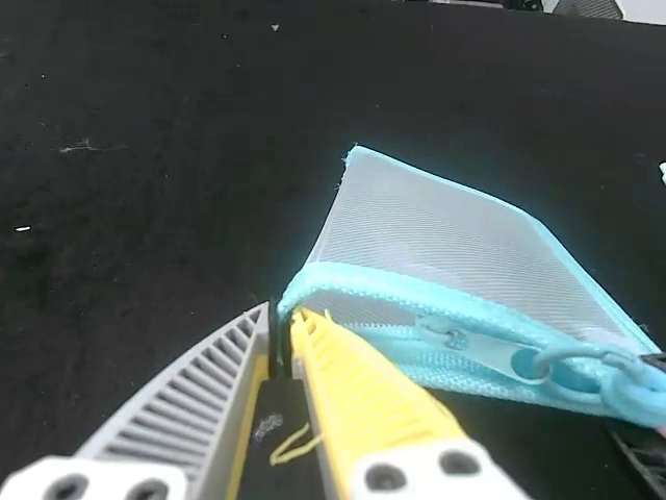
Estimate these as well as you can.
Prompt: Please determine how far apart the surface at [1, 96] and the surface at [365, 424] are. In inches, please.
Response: It comes to 15.7 inches.

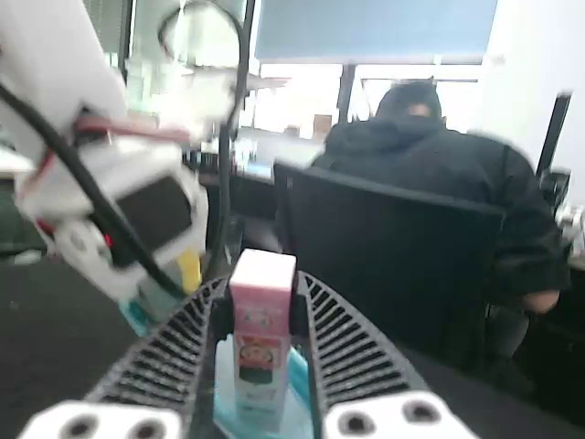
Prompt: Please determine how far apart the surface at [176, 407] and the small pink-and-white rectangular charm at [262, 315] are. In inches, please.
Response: It comes to 1.9 inches.

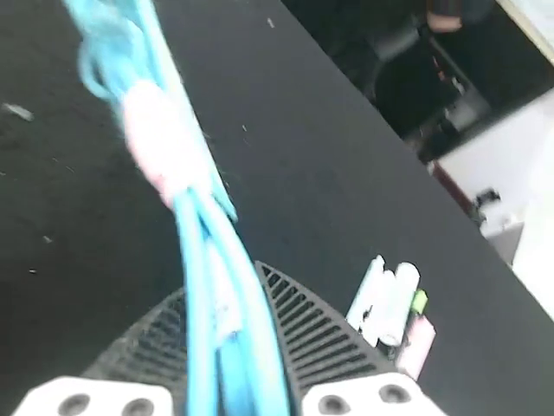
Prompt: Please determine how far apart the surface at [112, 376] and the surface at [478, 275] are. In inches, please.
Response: It comes to 16.6 inches.

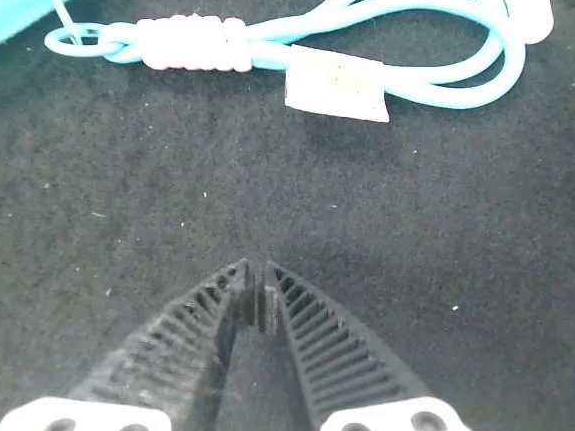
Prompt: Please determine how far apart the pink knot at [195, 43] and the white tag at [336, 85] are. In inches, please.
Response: It comes to 2.0 inches.

